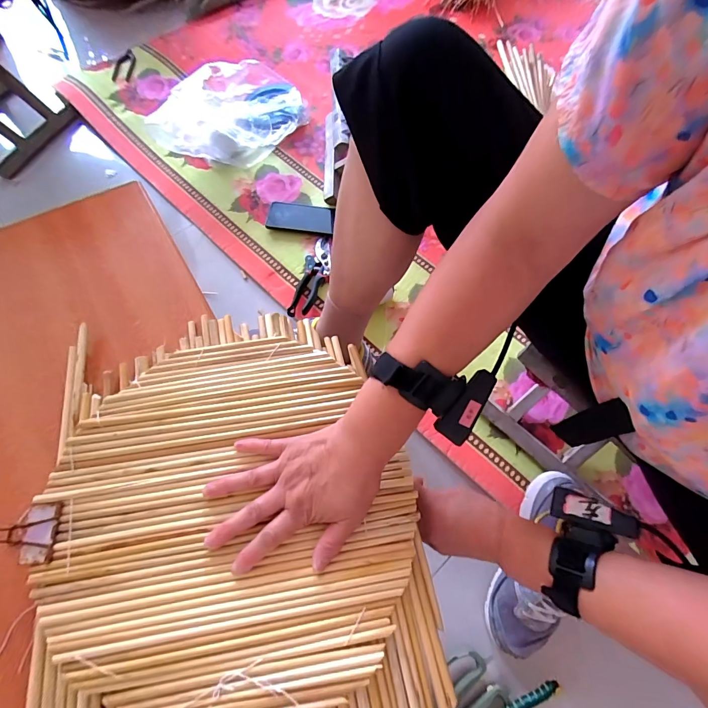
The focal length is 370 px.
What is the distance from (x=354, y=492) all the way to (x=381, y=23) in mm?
1367

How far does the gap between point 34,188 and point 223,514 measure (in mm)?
903

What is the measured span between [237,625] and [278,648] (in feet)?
0.131

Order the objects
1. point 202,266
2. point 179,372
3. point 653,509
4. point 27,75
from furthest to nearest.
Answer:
point 27,75 > point 202,266 > point 653,509 > point 179,372

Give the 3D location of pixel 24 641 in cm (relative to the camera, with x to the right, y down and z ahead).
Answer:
(-28.3, 24.7, 32.1)

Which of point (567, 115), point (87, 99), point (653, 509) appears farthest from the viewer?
point (87, 99)

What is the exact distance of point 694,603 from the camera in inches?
10.61

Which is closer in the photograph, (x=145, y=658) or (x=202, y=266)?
(x=145, y=658)

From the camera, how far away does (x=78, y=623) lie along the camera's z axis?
0.314 metres

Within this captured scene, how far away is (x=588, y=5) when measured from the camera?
121.7cm

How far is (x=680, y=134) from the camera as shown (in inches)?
7.13

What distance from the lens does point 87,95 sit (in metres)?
0.899

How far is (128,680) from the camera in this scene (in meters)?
0.301

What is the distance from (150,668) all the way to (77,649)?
0.205 feet

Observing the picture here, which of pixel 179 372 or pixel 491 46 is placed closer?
pixel 179 372

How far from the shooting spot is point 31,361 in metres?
0.423

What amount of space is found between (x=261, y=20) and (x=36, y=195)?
760 mm

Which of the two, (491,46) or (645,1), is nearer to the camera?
(645,1)

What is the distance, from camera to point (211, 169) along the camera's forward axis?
0.840 m

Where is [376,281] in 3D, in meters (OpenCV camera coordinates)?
(0.030, -0.094, 0.487)

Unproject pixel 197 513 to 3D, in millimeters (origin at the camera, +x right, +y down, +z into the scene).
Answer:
(-148, 151, 354)

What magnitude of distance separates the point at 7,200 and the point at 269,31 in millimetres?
813

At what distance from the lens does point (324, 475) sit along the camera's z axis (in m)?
0.340
